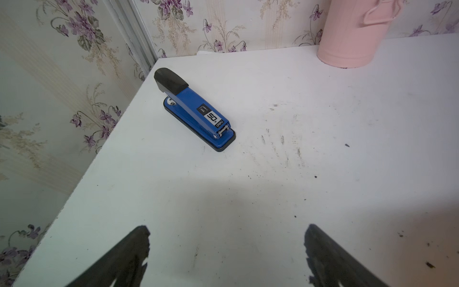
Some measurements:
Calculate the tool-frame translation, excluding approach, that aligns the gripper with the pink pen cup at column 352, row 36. 7.6 inches to the right; 4.4 inches up
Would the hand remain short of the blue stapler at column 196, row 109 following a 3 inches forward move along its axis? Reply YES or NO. YES
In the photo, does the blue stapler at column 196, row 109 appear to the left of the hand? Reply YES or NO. YES
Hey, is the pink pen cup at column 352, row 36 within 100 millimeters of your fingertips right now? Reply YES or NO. NO
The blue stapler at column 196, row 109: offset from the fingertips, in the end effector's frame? 1.6 inches to the left; 1.1 inches up; 5.7 inches forward
